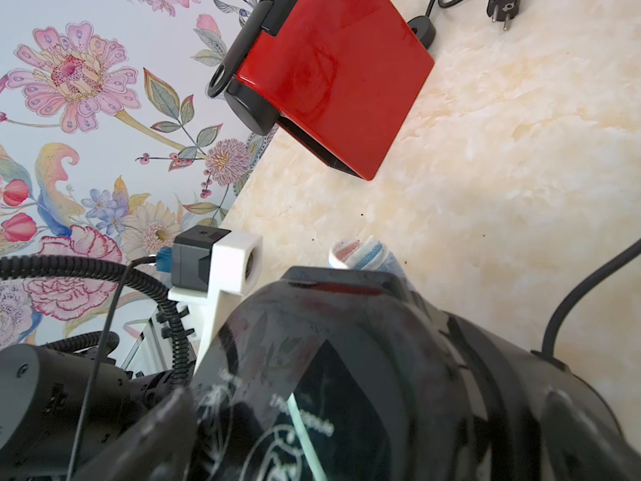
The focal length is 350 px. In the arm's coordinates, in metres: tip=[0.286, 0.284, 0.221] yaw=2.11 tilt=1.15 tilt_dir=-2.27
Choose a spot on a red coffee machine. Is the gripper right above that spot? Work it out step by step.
Red coffee machine: at (326, 65)
Spot straight below the gripper: (371, 413)
Error right in the picture ~ -0.120 m
Error up in the picture ~ 0.329 m
Picture right, in the arm's axes = (cos(yaw), sin(yaw)) = (cos(2.11), sin(2.11)) = (-0.513, 0.858)
Picture up, in the arm's axes = (-sin(yaw), cos(yaw)) = (-0.858, -0.513)
Move = error right * picture right + error up * picture up = -0.120 * (-0.513, 0.858) + 0.329 * (-0.858, -0.513) = (-0.221, -0.272) m
Goal = tip + move = (0.286, 0.284) + (-0.221, -0.272) = (0.065, 0.012) m
Length of the move = sqrt((-0.221)**2 + (-0.272)**2) = 0.350 m
Lined up (within 0.02 m)? 0.350 >= 0.02, so no
